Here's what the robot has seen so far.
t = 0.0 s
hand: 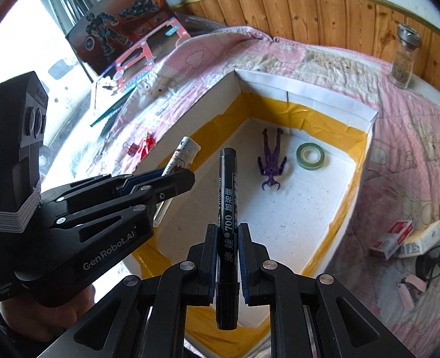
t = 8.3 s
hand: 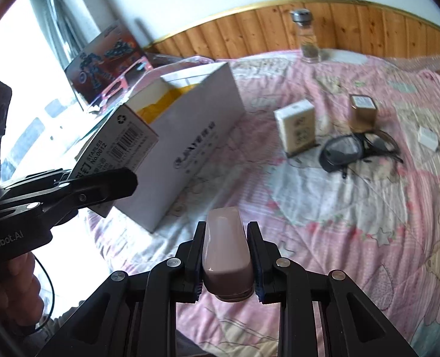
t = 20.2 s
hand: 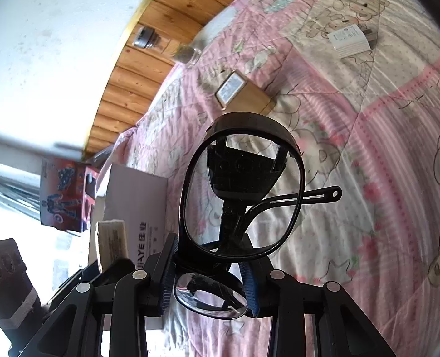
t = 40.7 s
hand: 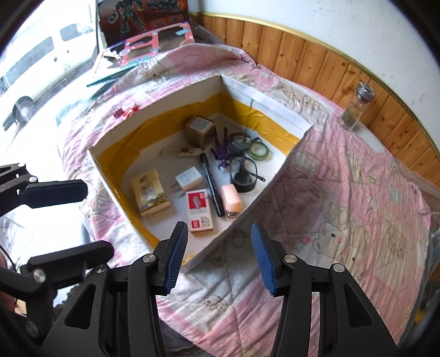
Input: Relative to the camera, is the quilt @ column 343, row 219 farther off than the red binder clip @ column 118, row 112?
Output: Nope.
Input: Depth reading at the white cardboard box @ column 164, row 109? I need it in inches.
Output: Roughly 11.2 inches.
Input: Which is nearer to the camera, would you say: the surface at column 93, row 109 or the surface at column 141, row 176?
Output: The surface at column 141, row 176.
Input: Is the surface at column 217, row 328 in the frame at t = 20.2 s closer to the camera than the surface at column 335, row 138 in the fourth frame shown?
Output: Yep.
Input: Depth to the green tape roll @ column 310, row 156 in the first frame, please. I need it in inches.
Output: Roughly 10.9 inches.
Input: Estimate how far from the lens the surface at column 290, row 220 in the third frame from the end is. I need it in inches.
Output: Roughly 8.1 inches.
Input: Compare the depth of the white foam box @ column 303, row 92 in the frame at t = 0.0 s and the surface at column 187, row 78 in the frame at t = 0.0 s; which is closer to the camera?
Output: The white foam box @ column 303, row 92 in the frame at t = 0.0 s.
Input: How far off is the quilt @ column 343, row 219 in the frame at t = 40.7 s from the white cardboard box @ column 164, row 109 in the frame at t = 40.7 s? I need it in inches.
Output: Roughly 17.3 inches.
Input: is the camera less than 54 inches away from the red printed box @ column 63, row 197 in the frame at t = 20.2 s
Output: Yep.
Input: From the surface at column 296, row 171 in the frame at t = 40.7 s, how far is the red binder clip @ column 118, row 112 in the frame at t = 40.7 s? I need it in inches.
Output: Roughly 20.4 inches.
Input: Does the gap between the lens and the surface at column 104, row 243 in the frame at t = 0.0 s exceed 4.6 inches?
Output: Nope.
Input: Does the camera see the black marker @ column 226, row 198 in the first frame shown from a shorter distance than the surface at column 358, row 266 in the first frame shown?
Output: Yep.
